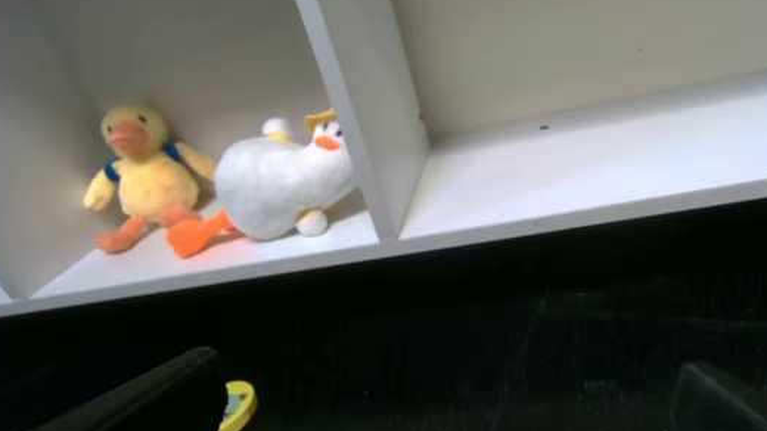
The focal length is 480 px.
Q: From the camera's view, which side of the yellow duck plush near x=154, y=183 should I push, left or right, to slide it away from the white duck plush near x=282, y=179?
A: Right.
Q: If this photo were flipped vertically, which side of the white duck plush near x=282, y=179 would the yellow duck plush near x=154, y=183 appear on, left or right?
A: Left.
